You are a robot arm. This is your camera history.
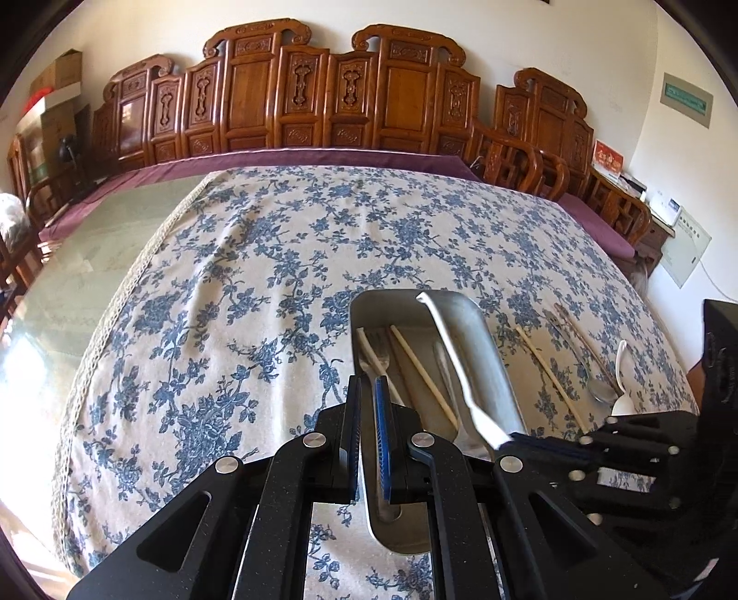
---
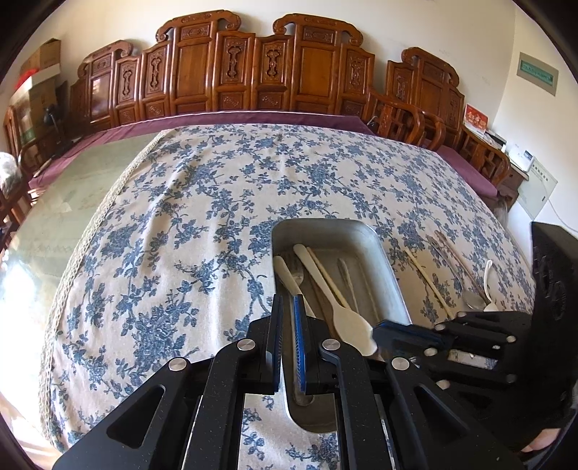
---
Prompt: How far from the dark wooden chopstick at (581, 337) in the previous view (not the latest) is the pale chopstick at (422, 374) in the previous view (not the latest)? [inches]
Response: 9.9 in

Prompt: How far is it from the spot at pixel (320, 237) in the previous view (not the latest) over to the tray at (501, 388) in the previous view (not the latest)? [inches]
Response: 12.1 in

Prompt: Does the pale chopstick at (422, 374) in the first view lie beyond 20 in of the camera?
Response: No

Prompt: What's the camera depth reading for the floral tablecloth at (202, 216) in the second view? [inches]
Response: 12.1 in

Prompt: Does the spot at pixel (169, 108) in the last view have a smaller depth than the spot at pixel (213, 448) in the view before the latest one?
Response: No

